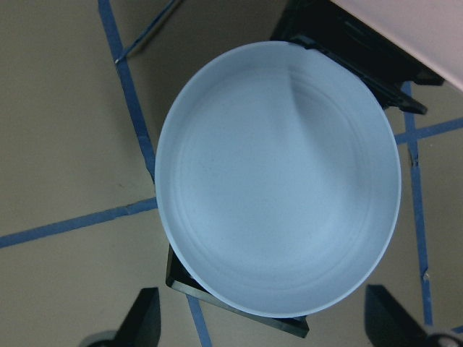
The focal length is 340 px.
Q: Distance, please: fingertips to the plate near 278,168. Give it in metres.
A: 0.135 metres.
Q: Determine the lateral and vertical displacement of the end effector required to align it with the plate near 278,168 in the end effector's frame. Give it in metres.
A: 0.024 metres right, 0.049 metres up.
